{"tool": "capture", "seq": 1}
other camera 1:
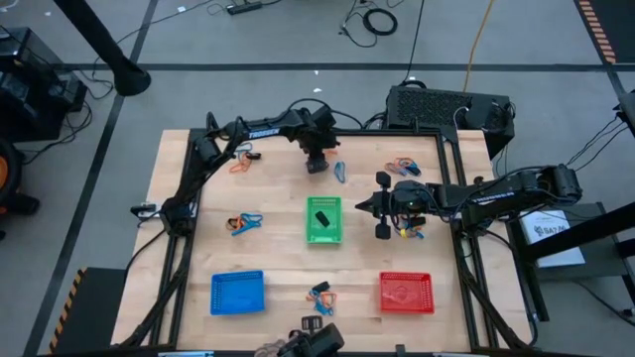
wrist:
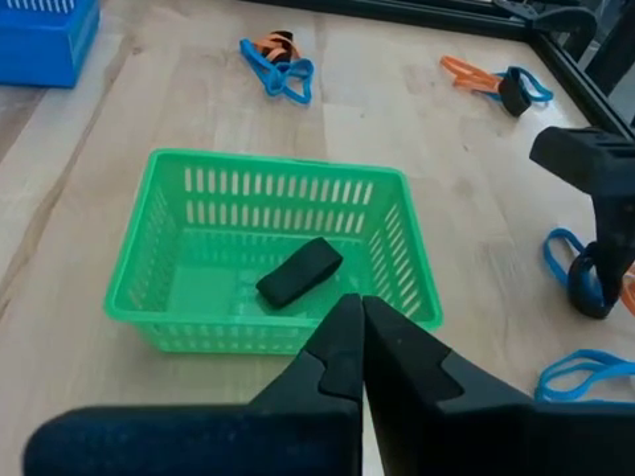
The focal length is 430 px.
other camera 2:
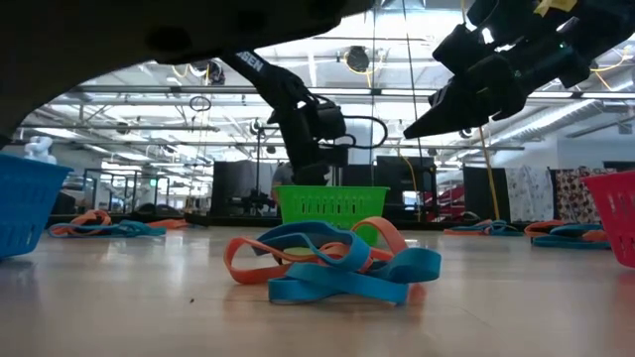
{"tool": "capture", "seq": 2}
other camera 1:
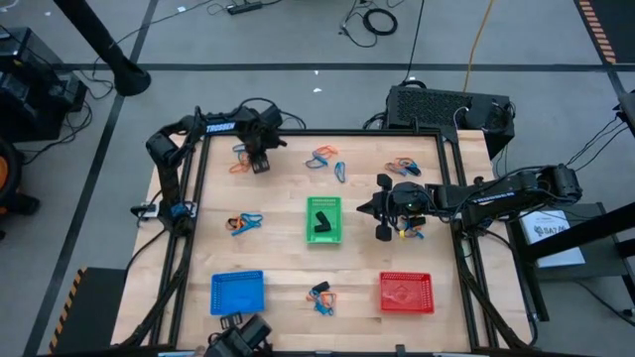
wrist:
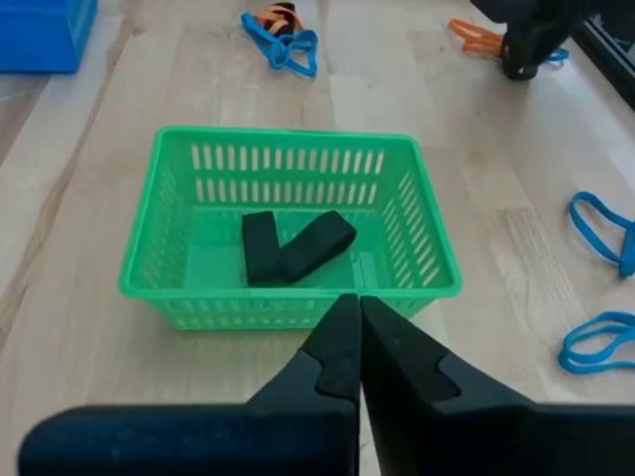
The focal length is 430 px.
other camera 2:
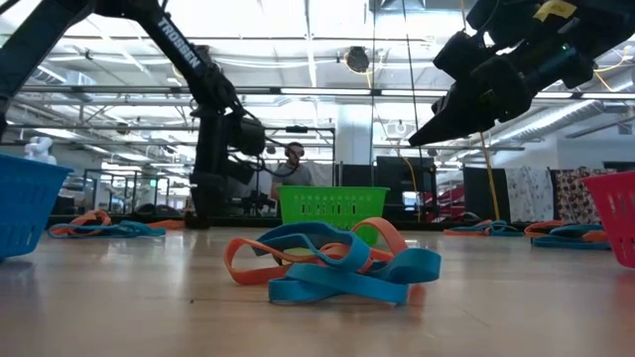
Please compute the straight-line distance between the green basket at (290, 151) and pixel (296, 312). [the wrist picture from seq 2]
about 102 mm
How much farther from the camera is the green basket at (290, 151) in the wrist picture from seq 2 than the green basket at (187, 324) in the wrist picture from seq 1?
74 mm
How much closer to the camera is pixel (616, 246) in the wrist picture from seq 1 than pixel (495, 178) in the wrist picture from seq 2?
66 mm
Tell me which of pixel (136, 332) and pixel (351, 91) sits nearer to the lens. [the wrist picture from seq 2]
pixel (136, 332)
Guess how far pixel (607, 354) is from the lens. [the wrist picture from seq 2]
about 230 mm
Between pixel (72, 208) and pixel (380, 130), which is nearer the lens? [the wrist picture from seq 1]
pixel (72, 208)
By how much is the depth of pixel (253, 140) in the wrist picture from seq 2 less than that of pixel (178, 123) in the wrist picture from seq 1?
103 mm
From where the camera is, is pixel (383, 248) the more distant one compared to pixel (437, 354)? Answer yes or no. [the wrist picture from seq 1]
yes
